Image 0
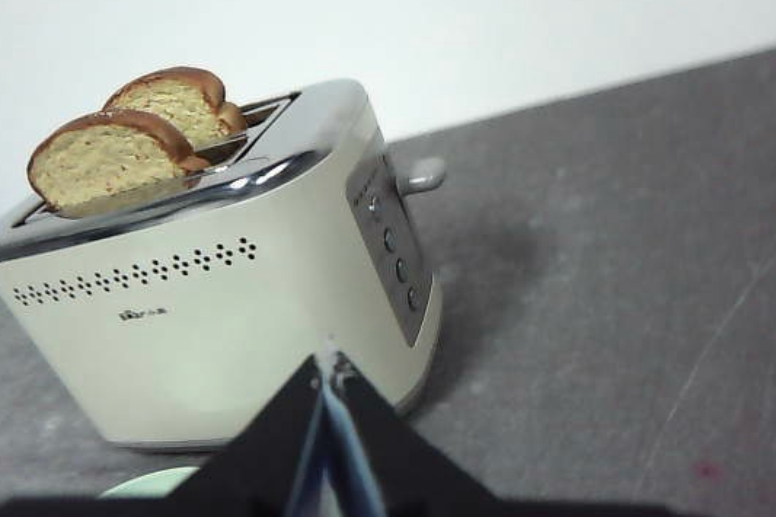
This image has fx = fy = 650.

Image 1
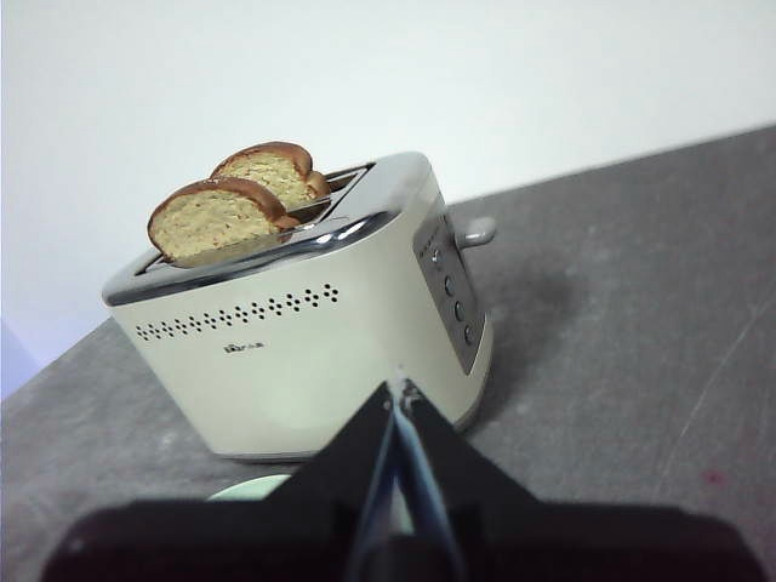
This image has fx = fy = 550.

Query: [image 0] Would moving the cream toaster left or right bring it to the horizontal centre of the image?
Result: right
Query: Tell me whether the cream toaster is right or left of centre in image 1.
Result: left
